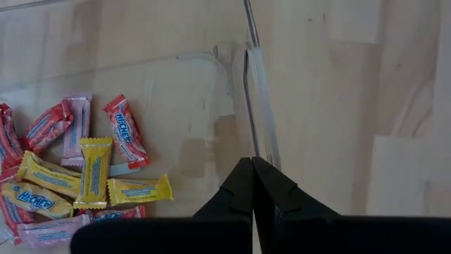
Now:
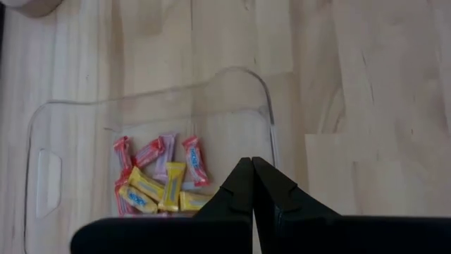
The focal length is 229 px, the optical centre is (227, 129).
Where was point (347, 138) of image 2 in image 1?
[426, 148]
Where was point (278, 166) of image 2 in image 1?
[333, 171]
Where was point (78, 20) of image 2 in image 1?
out of view
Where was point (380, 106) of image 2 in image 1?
out of view
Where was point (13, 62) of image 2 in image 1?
out of view
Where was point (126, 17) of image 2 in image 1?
out of view
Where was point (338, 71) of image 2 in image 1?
[434, 57]
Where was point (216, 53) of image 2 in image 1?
out of view
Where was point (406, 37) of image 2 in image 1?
out of view
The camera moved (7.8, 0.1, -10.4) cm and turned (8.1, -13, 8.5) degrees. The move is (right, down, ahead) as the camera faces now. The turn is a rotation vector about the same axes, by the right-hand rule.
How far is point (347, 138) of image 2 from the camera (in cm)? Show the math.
Same point in image 1: (426, 148)
Lens distortion: small
With the camera's turn undone = (426, 148) rotated by (-8.1, 13, -8.5) degrees = (550, 148)
Parallax in x = 550 - 347 = 203 px
Pixels from centre = 550 - 227 = 323 px
Depth = (focal length * move right - pixels from centre * move ahead) / parallax = (229 * 7.8 - 323 * (-10.4)) / 203 = (1786.2 - (-3359.2)) / 203 = 5145.4 / 203 = 25.3 cm
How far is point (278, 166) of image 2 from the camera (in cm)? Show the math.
Same point in image 1: (333, 171)
Lens distortion: small
With the camera's turn undone = (333, 171) rotated by (-8.1, 13, -8.5) degrees = (419, 191)
Parallax in x = 419 - 278 = 141 px
Pixels from centre = 419 - 227 = 192 px
Depth = (focal length * move right - pixels from centre * move ahead) / parallax = (229 * 7.8 - 192 * (-10.4)) / 141 = (1786.2 - (-1996.8)) / 141 = 3783 / 141 = 26.8 cm
